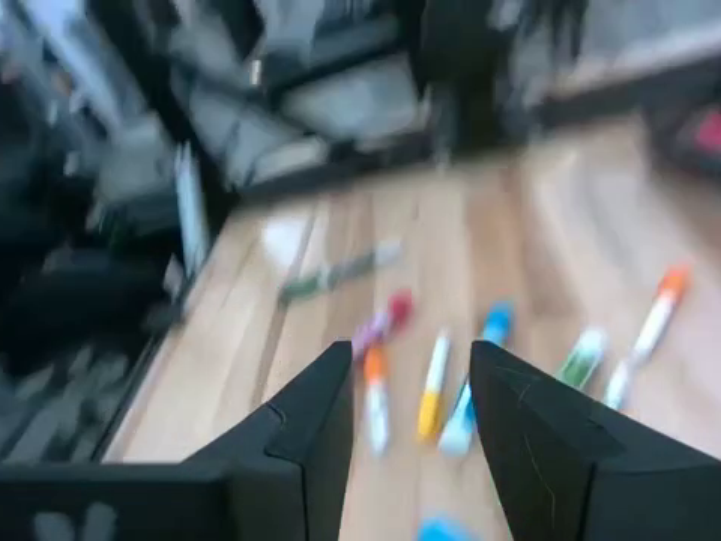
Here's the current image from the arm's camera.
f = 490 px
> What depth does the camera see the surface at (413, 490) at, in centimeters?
That's 29.4cm.
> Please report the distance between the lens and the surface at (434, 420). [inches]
That's 12.7in.
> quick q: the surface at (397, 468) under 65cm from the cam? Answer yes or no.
Yes.
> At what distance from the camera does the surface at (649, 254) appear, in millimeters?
Depth: 375mm.
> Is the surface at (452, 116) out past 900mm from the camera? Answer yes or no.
No.
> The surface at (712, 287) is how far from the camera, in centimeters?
Maybe 33.3cm.
